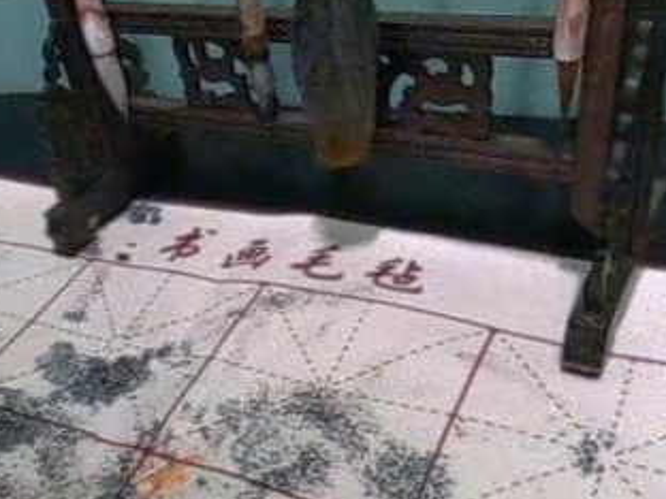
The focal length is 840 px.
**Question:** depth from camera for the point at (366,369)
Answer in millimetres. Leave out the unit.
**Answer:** 319

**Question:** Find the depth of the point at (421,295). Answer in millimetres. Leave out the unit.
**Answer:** 350

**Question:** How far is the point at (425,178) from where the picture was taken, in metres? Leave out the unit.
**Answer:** 0.419

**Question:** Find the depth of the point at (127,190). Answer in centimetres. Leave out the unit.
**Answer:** 43.8

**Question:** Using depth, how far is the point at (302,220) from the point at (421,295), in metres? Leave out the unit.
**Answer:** 0.082

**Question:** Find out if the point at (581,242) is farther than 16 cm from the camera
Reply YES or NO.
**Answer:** YES

